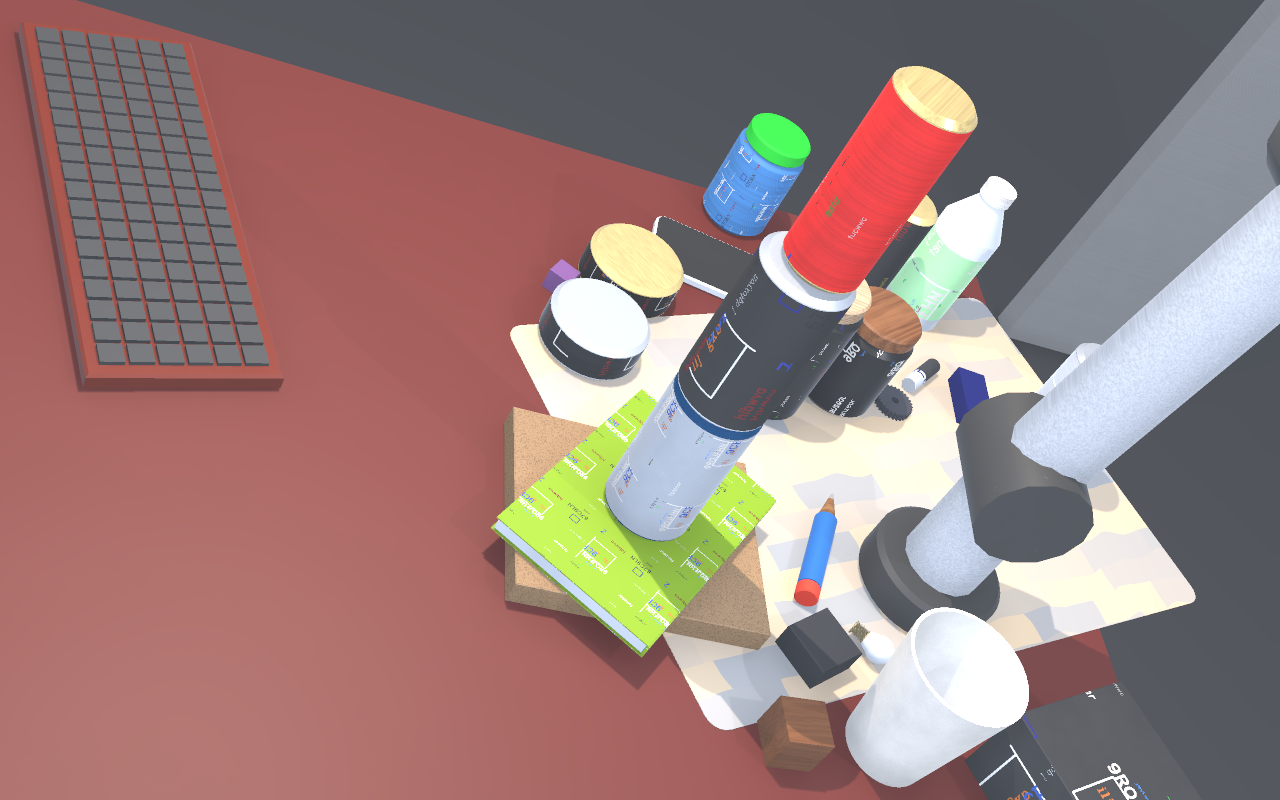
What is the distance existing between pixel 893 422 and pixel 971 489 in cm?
24.1

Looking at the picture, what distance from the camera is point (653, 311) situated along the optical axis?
122.3cm

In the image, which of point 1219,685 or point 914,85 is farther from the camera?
point 1219,685

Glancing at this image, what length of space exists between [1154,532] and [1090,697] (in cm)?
167.4

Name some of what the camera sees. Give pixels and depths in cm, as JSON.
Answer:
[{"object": "keyboard", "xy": [144, 215], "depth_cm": 104.7}, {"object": "jar", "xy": [756, 174], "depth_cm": 131.6}]

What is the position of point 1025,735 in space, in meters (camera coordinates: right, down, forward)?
(0.264, 0.230, 1.010)

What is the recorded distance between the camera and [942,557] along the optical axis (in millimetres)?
1094

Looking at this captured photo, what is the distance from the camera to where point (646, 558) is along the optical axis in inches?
39.75

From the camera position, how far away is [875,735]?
99.1 centimetres

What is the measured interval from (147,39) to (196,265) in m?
0.254

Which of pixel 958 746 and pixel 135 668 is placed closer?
pixel 135 668

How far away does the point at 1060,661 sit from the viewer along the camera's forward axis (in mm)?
1172

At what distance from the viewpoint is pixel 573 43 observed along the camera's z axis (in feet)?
9.425

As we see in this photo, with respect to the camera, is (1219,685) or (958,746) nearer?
(958,746)

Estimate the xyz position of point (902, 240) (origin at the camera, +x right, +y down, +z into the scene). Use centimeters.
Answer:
(22.6, -13.8, 127.3)

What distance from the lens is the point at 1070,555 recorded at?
1.265m

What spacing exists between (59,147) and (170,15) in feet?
4.820

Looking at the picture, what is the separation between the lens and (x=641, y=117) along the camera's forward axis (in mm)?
2802
